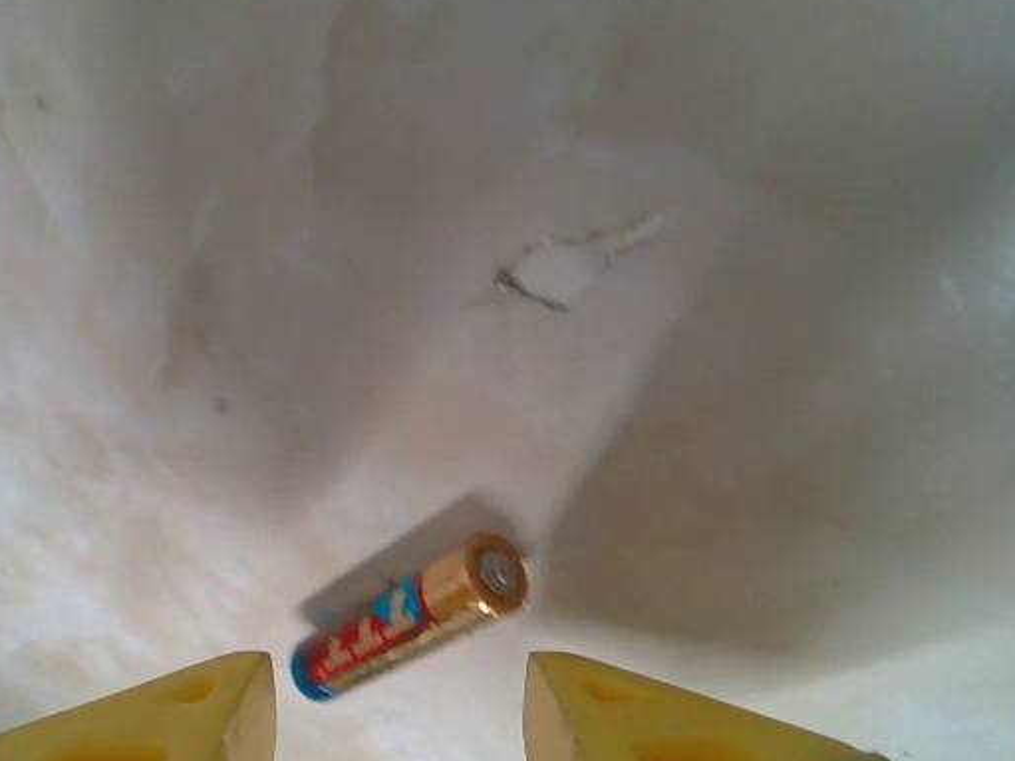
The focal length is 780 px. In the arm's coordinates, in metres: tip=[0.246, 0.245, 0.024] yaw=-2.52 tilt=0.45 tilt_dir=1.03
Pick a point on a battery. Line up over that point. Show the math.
Battery: at (471, 585)
Where the gripper would land: (425, 637)
Gap right in the image ≈ 0.006 m
Gap up in the image ≈ 0.012 m
Image right, in the arm's axes = (cos(yaw), sin(yaw)) = (cos(-2.52), sin(-2.52)) = (-0.813, -0.582)
Image up, in the arm's axes = (-sin(yaw), cos(yaw)) = (0.582, -0.813)
Move = gap right * image right + gap up * image up = 0.006 * (-0.813, -0.582) + 0.012 * (0.582, -0.813) = (0.002, -0.013) m
Target = tip + move = (0.246, 0.245) + (0.002, -0.013) = (0.248, 0.232) m
Length of the move = sqrt(0.002^2 + (-0.013)^2) = 0.013 m
Lined up already (within 0.02 m)? 0.013 < 0.02, so yes
